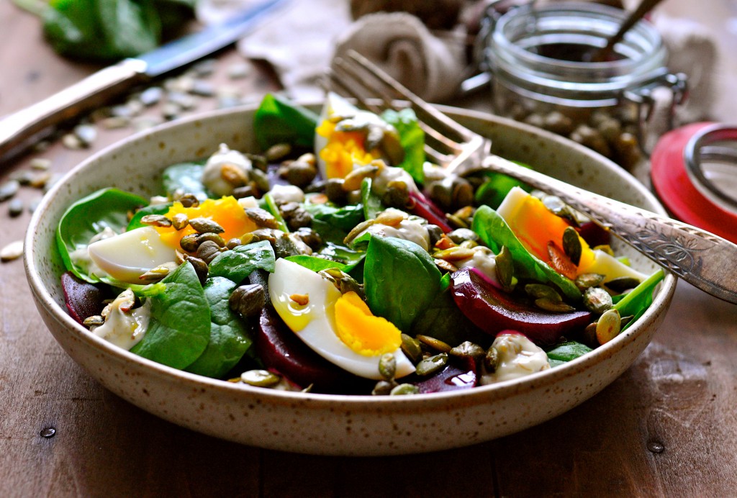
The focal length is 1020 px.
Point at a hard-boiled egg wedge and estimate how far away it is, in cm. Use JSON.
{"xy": [163, 240], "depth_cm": 36.5}
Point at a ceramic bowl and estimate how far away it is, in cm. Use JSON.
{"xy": [330, 412], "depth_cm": 29.1}
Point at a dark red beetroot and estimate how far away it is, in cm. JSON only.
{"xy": [510, 311], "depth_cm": 34.4}
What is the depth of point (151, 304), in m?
0.34
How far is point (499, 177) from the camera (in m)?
0.42
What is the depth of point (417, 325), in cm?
34.4
